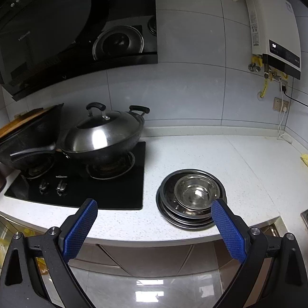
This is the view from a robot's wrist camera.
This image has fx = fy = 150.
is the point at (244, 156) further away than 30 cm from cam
Yes.
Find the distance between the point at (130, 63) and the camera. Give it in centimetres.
It's about 53.5 cm away.
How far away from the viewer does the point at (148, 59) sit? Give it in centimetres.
Somewhere near 52.3 cm.
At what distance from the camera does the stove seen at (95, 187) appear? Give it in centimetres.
Approximately 46.6 cm.
